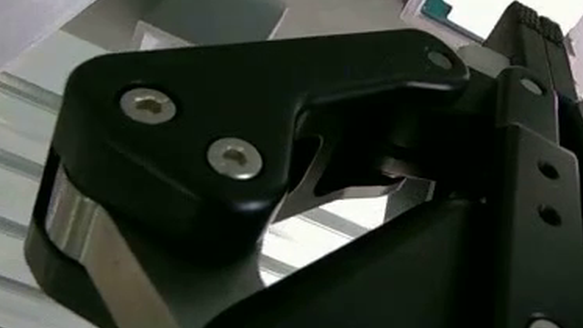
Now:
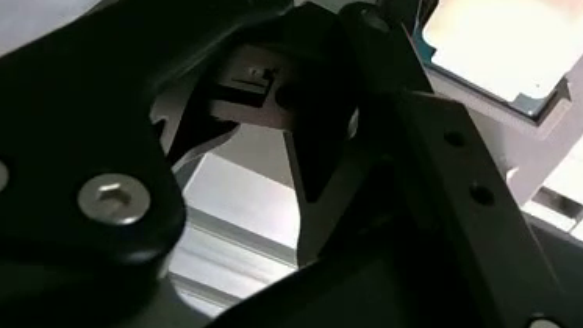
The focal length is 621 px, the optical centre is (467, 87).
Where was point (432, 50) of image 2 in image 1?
[448, 8]
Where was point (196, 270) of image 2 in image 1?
hidden
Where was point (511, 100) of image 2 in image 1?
hidden
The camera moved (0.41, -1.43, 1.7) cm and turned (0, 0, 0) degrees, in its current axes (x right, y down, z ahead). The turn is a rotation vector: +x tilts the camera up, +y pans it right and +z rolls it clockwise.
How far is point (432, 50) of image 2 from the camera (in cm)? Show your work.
Same point in image 1: (448, 8)
Lens distortion: small
Corrected for the turn = (448, 8) rotated by (0, 0, 0) degrees = (448, 8)
Shift in y = 8 - 50 = -42 px
Pixels from centre = 8 - 87 = -79 px
Depth = (focal length * move down - pixels from centre * move ahead) / shift = (621 * (-1.43) - (-79) * 1.7) / (-42) = (-888.03 - (-134.3)) / (-42) = -753.73 / (-42) = 17.9 cm
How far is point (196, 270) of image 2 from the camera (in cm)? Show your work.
Same point in image 1: hidden, so can't triangulate
Depth: about 25.7 cm
